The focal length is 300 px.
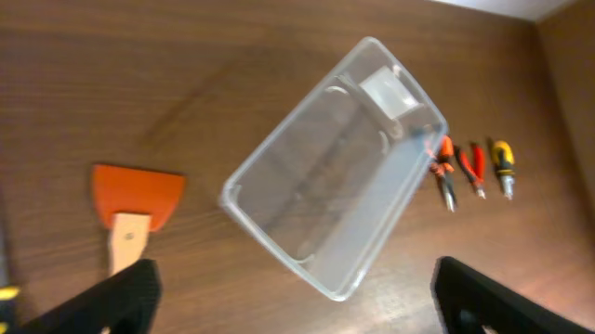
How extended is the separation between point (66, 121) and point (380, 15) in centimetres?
55.1

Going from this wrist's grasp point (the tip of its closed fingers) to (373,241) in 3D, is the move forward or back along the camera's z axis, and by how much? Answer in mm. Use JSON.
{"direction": "forward", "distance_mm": 282}

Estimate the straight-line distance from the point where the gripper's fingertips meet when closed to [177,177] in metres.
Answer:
0.313

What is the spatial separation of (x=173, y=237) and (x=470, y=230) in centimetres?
52.9

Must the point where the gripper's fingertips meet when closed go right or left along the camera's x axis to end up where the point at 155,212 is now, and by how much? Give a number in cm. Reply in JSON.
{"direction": "left", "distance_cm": 16.6}

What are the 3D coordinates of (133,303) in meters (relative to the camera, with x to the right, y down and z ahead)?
(-0.045, 0.037, 0.081)

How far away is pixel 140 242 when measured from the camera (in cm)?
33.1

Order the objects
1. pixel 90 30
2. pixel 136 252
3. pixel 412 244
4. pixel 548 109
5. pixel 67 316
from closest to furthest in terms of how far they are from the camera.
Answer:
1. pixel 67 316
2. pixel 136 252
3. pixel 90 30
4. pixel 412 244
5. pixel 548 109

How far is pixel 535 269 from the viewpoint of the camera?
2.089ft

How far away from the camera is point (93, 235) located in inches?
12.85

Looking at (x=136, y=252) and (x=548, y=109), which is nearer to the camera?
(x=136, y=252)

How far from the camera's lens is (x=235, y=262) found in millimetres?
384

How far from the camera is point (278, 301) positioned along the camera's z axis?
1.302 feet

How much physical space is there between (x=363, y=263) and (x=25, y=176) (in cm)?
37.9

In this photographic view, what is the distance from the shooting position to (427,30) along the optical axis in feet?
2.108

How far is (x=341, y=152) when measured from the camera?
48.5 centimetres

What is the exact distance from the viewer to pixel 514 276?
1.985ft

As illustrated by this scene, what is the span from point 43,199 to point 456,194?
63.3 centimetres

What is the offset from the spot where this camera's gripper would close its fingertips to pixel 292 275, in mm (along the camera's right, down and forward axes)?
(-8, 113, 317)

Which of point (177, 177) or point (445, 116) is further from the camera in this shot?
point (445, 116)

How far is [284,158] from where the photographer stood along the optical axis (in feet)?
1.448

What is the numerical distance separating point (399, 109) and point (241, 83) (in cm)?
25.4

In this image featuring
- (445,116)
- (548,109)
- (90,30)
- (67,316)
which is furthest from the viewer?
(548,109)

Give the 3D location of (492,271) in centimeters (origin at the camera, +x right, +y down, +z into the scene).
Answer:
(37.6, 20.2, 58.0)

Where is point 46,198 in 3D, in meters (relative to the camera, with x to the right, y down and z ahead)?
(-0.266, 0.032, 0.316)

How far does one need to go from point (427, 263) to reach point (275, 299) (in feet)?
0.910
